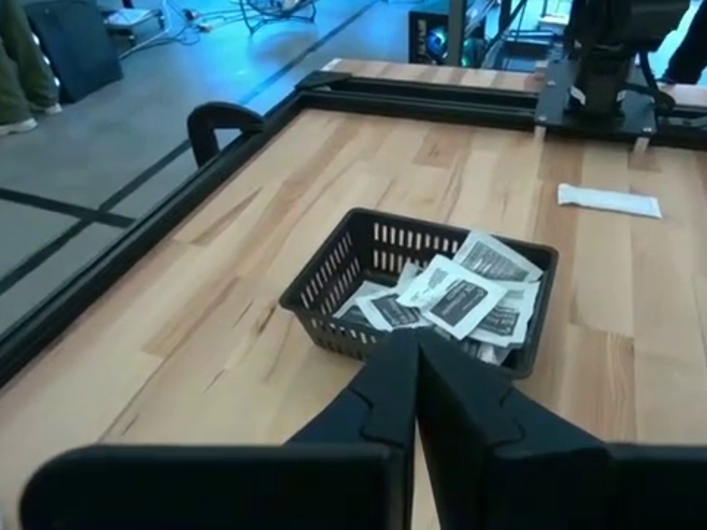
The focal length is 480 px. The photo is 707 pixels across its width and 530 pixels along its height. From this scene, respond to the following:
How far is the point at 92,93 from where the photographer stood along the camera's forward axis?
327.8cm

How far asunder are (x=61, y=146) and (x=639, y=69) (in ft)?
9.62

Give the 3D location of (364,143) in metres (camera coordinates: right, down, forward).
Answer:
(0.014, -0.145, 0.570)

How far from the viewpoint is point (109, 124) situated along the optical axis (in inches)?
112.75

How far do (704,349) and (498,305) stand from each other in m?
0.14

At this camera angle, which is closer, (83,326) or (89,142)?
(83,326)

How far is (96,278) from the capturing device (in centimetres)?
40.7

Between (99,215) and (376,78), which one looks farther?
(99,215)

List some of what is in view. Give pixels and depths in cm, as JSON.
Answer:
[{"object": "black tray", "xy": [340, 265], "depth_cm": 36.0}]

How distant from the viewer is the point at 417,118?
0.60 m

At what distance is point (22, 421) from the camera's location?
0.32 m

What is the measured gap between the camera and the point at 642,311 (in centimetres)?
33.8

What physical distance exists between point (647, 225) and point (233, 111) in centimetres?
45.8

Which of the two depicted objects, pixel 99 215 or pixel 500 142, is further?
pixel 99 215

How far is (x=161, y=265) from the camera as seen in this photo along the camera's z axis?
1.408 ft

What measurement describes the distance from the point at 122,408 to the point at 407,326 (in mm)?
197

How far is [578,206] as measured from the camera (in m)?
0.44

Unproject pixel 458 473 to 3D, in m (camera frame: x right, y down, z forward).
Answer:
(0.016, 0.031, 0.071)
